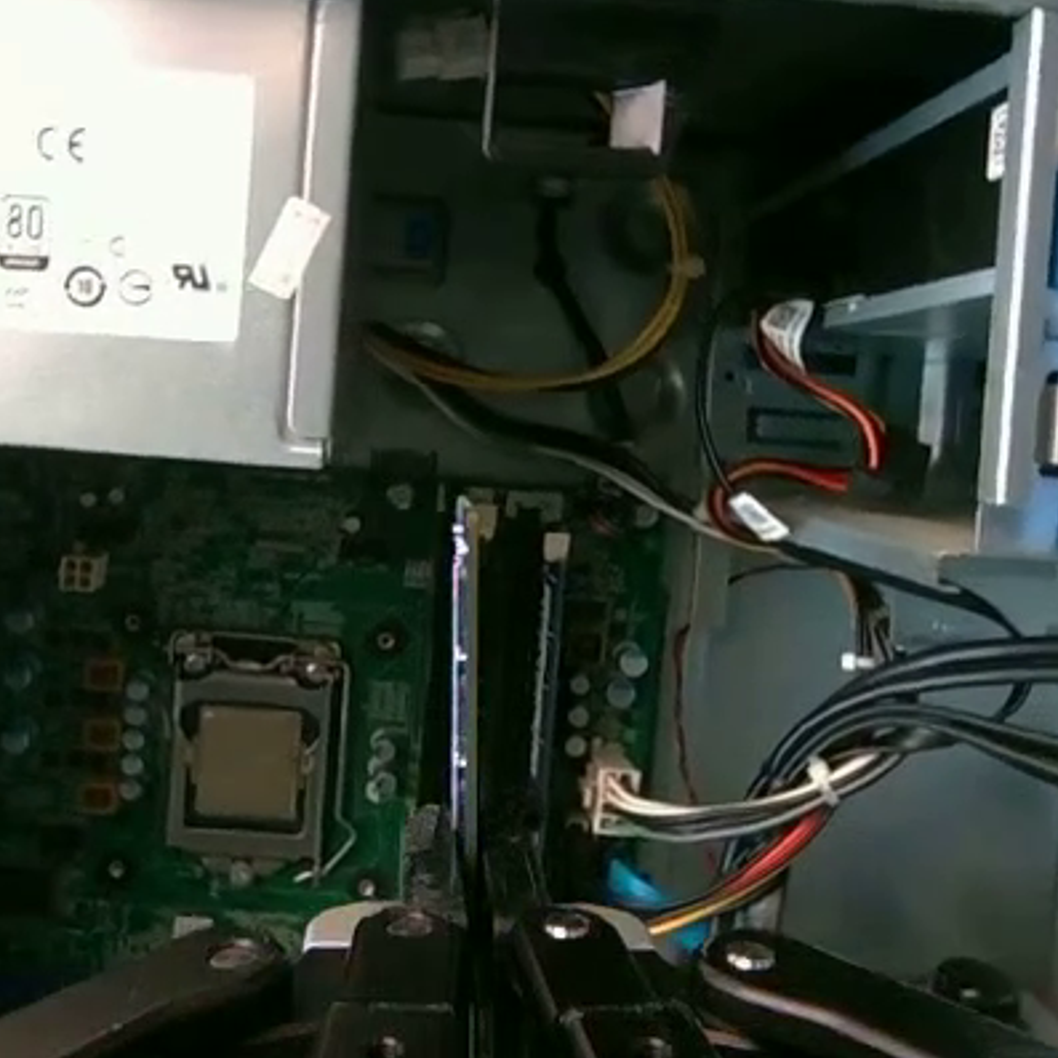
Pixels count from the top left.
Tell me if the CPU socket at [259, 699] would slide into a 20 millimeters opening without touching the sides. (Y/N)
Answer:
N.
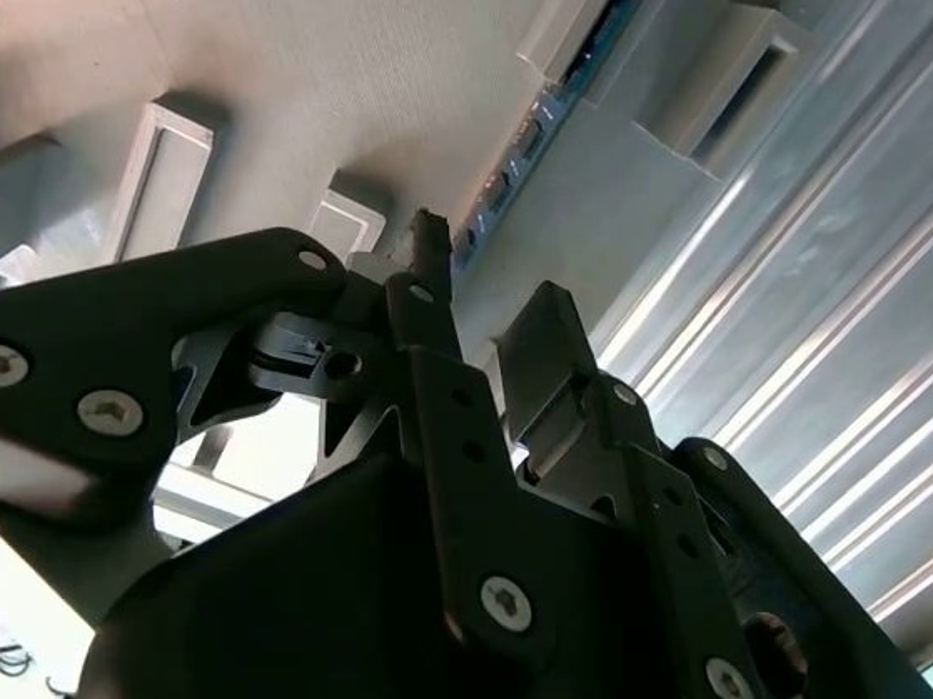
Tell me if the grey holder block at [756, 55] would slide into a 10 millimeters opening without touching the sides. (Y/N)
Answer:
N.
